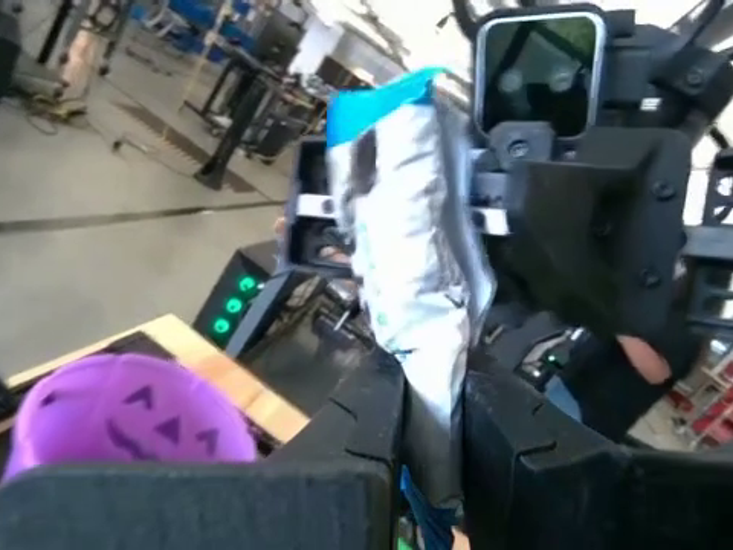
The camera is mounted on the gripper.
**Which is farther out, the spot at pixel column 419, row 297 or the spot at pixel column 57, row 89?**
the spot at pixel column 57, row 89

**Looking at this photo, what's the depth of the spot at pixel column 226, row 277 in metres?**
2.20 m

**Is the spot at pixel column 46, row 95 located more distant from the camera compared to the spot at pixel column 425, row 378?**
yep

